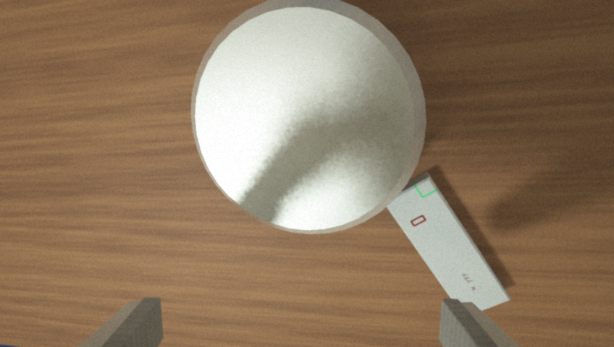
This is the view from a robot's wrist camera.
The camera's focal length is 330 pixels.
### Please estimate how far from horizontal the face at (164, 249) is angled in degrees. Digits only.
0

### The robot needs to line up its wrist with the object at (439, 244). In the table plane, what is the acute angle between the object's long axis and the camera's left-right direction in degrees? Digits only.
53

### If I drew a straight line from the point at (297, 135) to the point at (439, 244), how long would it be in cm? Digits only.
8

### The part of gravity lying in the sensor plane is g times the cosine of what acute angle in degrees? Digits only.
68

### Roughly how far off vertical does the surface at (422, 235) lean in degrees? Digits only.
90

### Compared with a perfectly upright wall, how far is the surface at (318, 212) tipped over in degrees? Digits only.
90

